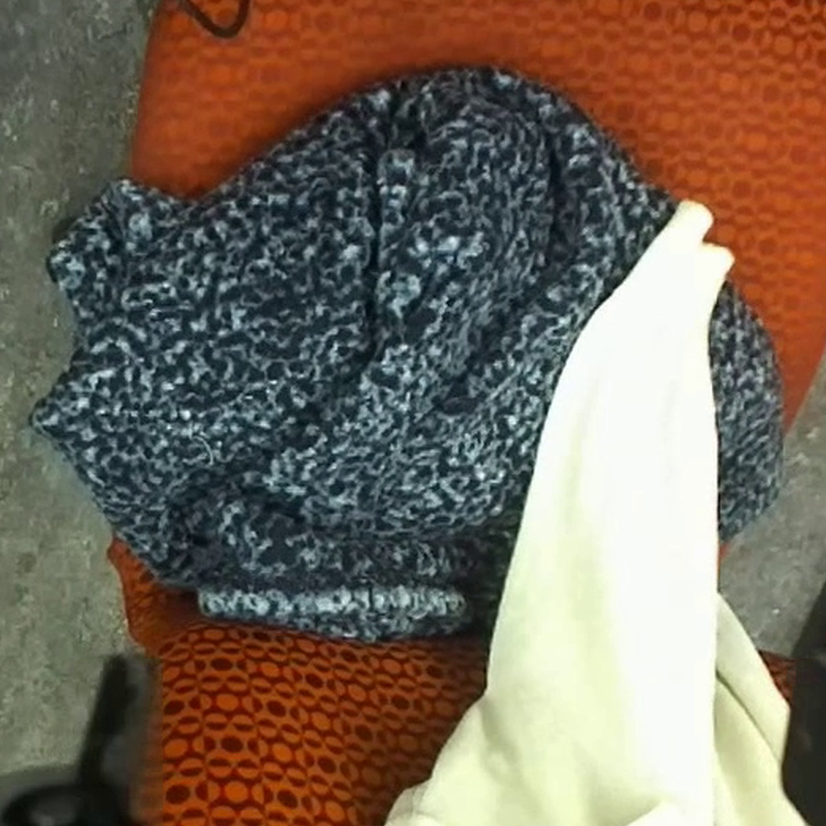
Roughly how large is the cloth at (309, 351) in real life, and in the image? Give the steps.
Actual size ≈ 33.3 cm
Opposite edges: (199, 601), (431, 75)
Size in pixels = √((431 - 199)² + (601 - 75)²) = 575 px
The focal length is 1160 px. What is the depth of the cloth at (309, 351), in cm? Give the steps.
Distance = focal length × actual size / size in pixels = 1160 × 33.3 / 575 = 67.2 cm
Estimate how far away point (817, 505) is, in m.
1.524
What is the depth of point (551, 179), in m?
0.696
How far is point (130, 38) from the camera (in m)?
1.172
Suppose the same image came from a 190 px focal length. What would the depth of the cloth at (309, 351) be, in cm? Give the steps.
Distance = focal length × actual size / size in pixels = 190 × 33.3 / 575 = 11.0 cm
